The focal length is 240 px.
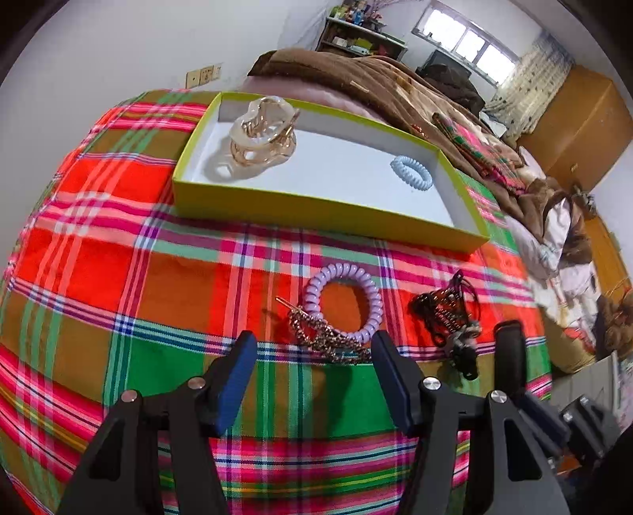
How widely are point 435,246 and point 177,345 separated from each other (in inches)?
8.47

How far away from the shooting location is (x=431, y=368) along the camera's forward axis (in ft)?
0.481

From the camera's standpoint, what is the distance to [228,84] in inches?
38.62

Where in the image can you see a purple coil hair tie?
(343, 303)

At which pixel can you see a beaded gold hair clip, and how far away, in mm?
(325,337), 130 mm

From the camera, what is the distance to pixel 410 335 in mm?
154

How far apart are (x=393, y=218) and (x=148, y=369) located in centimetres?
17.9

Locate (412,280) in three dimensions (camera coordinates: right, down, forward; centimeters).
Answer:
(7.7, 0.6, 17.8)

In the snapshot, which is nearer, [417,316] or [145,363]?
[145,363]

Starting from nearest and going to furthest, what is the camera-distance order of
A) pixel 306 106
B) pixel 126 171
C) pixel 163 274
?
pixel 163 274 → pixel 126 171 → pixel 306 106

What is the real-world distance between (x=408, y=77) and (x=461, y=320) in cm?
110.8

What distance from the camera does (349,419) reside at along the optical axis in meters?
0.117

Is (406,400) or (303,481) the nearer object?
(406,400)

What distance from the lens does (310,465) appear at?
99mm

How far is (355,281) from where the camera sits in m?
0.160

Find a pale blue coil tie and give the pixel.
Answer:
(412,172)

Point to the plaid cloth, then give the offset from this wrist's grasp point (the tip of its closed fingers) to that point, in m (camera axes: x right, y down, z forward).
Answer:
[119, 285], offset (-0.113, -0.027, -0.021)

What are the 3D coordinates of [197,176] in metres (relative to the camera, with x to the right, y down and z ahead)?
(-0.090, -0.075, 0.164)

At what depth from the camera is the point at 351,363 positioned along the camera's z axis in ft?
0.437

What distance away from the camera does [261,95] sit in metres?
0.198

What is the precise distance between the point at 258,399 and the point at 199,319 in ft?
0.173

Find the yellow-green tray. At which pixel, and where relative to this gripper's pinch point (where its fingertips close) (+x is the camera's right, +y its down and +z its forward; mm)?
(317, 206), offset (3, -76, 17)
